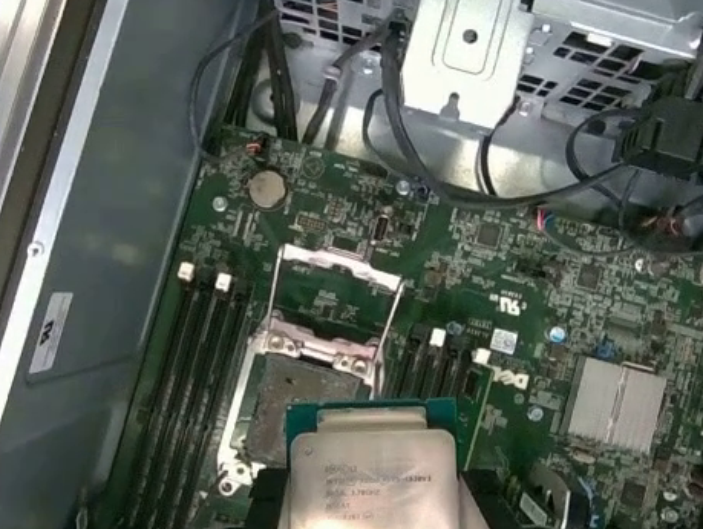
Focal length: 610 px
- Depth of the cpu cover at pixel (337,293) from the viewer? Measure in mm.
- About 331 mm.
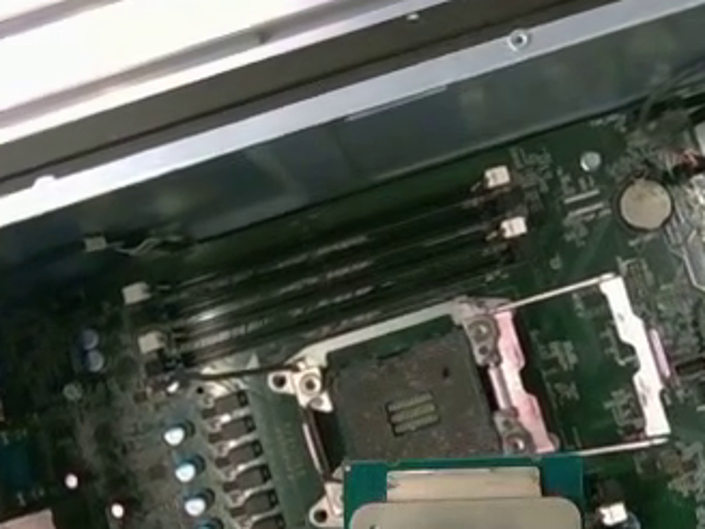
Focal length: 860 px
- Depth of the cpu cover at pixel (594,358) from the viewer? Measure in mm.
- About 334 mm.
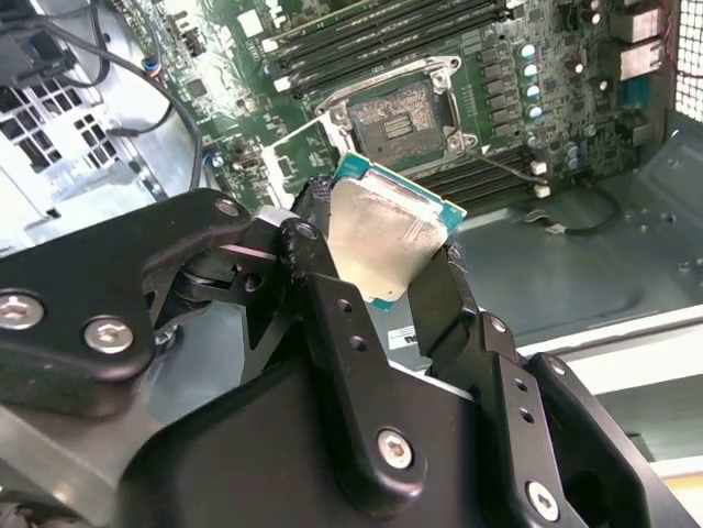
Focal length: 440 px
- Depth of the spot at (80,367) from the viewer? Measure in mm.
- About 55 mm.
